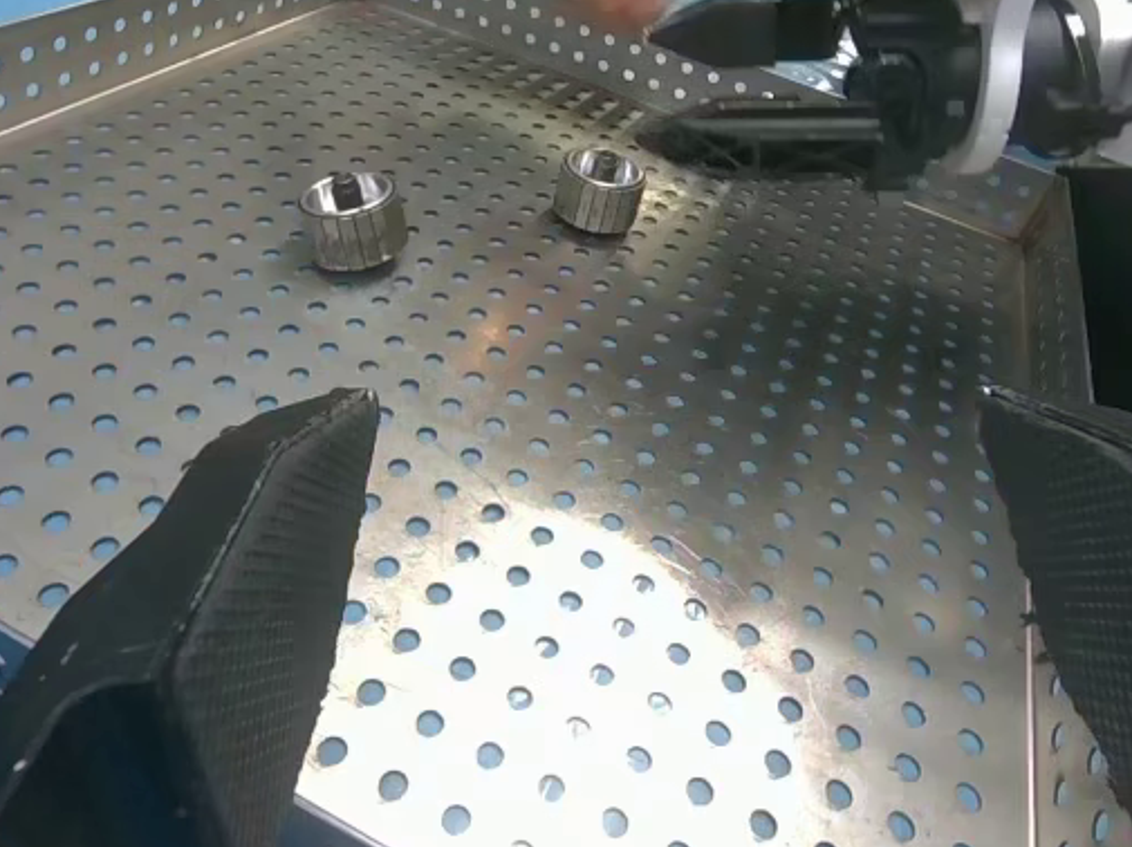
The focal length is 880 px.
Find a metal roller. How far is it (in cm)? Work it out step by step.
Pixel: (597, 187)
Edge pixels: (559, 181), (640, 201)
Apparent size = sqrt((640 - 559)**2 + (201 - 181)**2) = 83 px
True size ~ 3.3 cm
Depth = focal length * true size / apparent size = 880 * 3.3 / 83 = 35.0 cm
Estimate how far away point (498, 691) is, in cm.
20.0
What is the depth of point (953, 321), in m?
0.360
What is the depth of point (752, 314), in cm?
33.4
